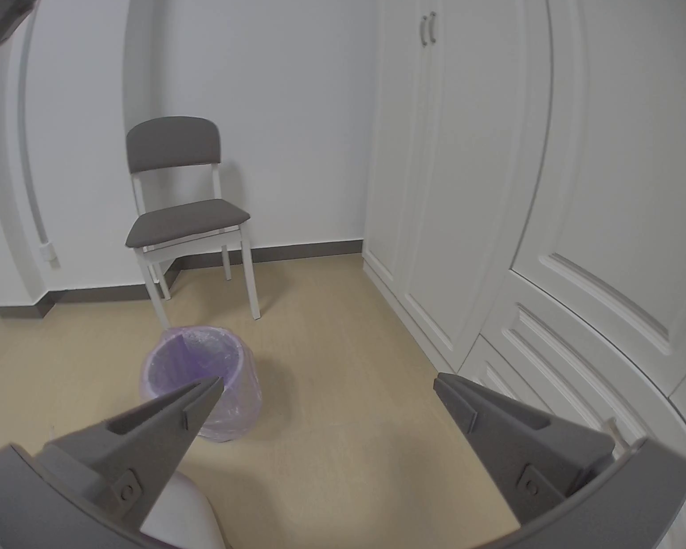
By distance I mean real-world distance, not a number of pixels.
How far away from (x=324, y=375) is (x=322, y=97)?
1237 millimetres

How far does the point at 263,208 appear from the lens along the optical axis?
1.167 m

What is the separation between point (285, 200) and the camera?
118.4 cm

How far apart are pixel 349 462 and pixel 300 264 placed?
1.031 meters

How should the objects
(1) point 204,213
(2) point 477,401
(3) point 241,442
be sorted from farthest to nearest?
(1) point 204,213
(3) point 241,442
(2) point 477,401

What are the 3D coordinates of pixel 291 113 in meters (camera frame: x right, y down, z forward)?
(-0.243, -0.793, 0.967)

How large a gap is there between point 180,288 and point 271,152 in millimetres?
842

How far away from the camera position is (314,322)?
91.9cm

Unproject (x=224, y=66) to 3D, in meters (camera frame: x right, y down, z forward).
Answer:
(-0.539, -0.974, 0.745)

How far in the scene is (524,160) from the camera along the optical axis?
1.174 feet

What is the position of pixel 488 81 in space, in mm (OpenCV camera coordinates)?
(339, -426, 371)

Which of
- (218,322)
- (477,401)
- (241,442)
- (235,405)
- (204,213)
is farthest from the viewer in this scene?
(218,322)

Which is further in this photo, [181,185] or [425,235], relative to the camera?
[181,185]

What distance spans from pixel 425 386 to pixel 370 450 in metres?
0.279

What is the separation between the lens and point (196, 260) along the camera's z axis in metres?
1.169

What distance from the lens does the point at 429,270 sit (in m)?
0.723

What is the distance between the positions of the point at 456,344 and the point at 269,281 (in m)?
0.895

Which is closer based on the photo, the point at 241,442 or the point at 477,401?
the point at 477,401

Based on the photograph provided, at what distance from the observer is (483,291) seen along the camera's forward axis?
0.517 m

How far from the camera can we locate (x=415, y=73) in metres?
0.584

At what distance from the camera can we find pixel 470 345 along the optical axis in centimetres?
56.6

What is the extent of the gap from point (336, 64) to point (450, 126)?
0.812 metres

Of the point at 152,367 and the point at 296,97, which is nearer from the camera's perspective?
the point at 152,367
